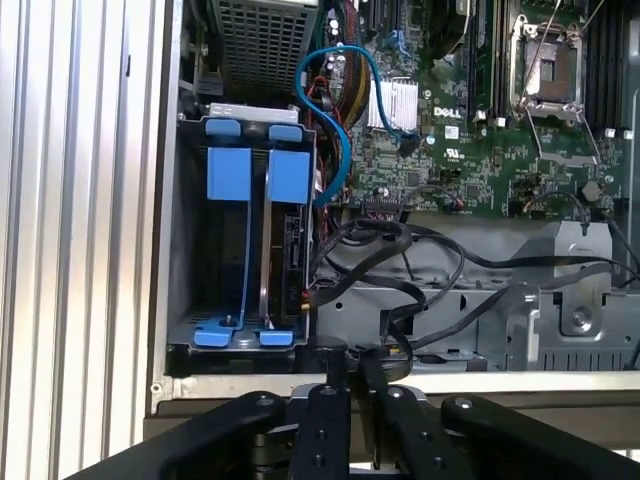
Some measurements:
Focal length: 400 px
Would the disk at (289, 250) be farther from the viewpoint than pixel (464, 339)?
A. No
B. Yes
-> A
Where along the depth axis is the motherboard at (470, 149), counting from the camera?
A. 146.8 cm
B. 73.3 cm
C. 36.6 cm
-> C
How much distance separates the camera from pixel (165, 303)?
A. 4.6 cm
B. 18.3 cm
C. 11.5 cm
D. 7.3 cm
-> B
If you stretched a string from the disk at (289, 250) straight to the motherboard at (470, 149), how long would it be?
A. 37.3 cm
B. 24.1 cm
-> B
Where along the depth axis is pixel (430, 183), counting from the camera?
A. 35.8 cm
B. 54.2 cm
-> A
